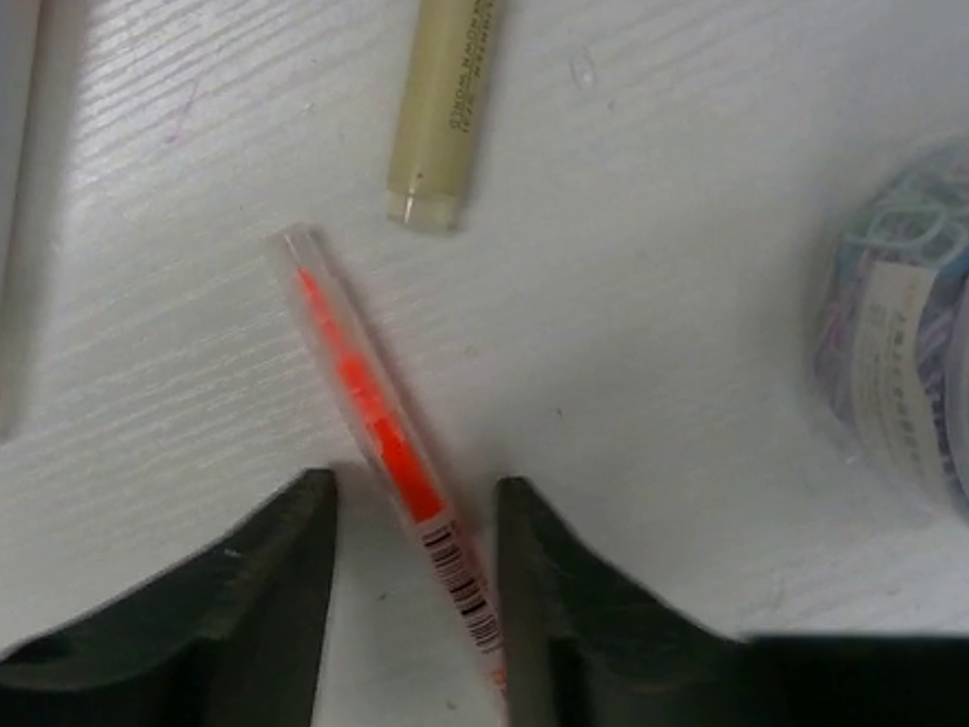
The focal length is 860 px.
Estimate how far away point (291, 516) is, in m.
0.118
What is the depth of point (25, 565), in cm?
15.3
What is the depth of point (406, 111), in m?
0.131
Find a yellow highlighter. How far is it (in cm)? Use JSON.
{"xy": [437, 137], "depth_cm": 13.1}
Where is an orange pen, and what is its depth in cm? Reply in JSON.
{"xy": [373, 410], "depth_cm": 14.4}
